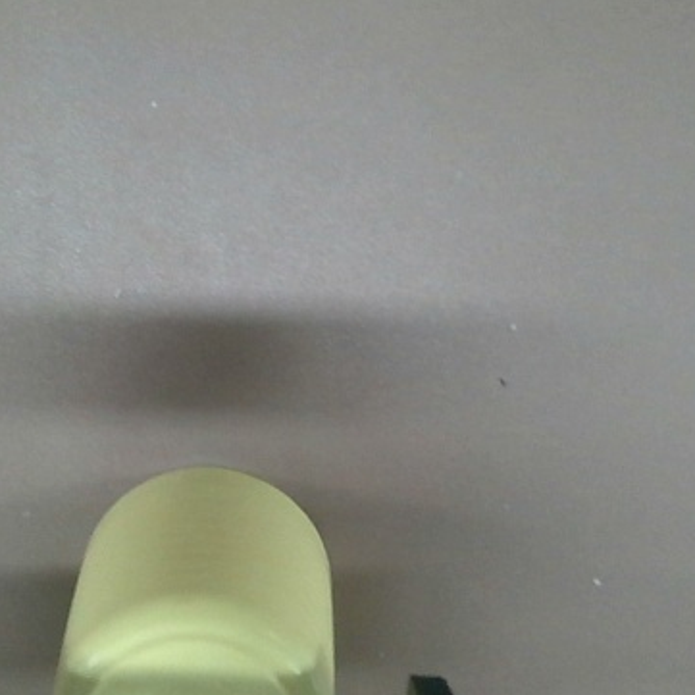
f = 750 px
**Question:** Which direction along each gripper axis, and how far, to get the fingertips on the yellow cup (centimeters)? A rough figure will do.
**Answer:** About 0 centimeters to the right, 1 centimeter up and 2 centimeters back.

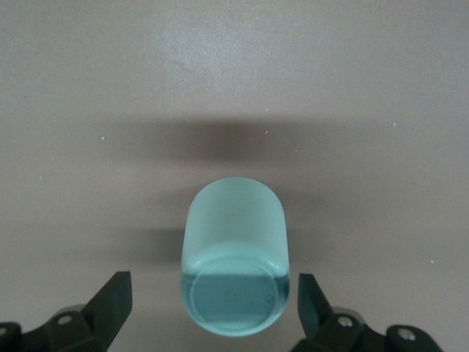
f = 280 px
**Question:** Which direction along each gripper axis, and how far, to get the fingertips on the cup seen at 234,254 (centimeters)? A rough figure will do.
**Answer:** About 1 centimeter to the right, 3 centimeters up and 3 centimeters back.

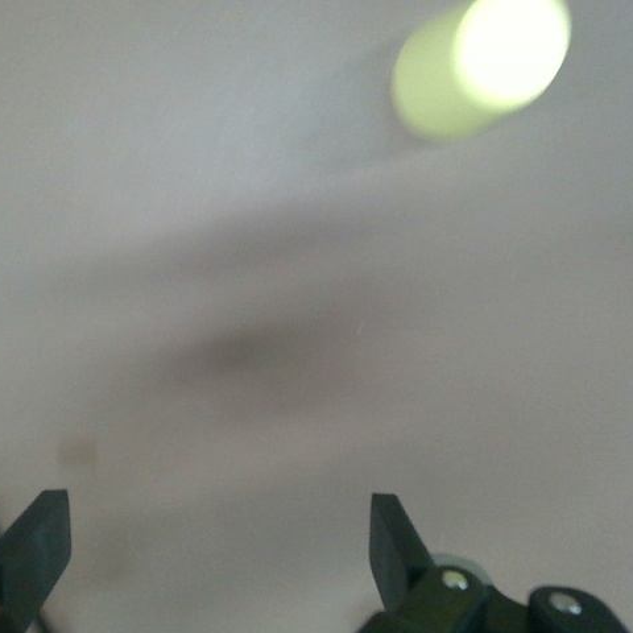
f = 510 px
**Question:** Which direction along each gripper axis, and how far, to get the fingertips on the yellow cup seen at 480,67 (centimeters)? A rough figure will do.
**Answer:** About 12 centimeters to the right, 17 centimeters up and 11 centimeters forward.

